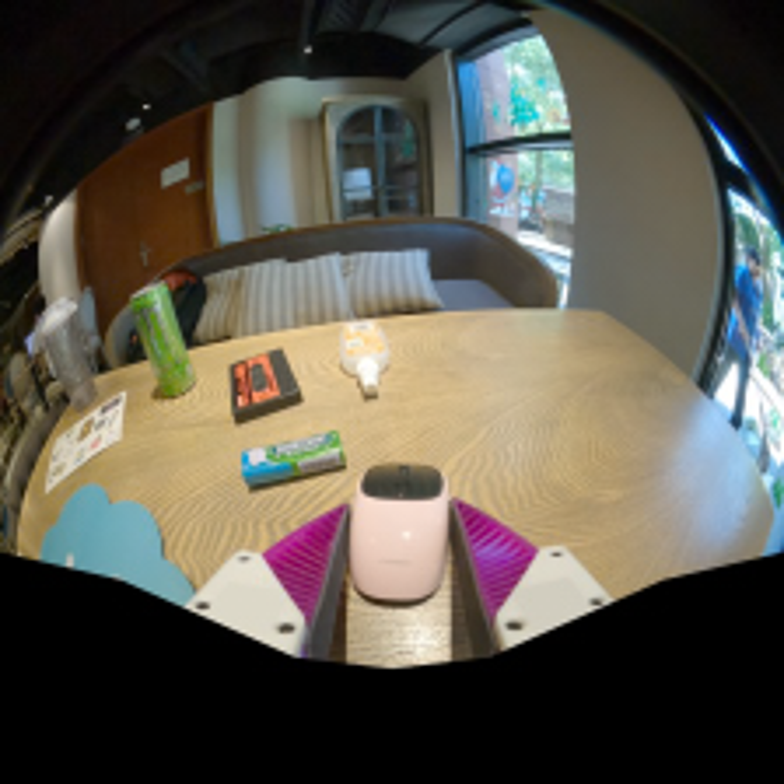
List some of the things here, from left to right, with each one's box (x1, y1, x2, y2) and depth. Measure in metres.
1. brown sofa: [105, 217, 560, 368]; 1.282 m
2. green can: [130, 284, 196, 399]; 0.297 m
3. striped pillow: [192, 270, 245, 343]; 1.152 m
4. black orange cassette box: [231, 350, 301, 424]; 0.324 m
5. striped pillow: [234, 256, 354, 336]; 1.024 m
6. green blue tube package: [242, 430, 346, 486]; 0.220 m
7. glass door cabinet: [322, 98, 430, 220]; 1.846 m
8. white plastic bottle: [340, 322, 388, 396]; 0.370 m
9. striped pillow: [343, 248, 444, 318]; 1.067 m

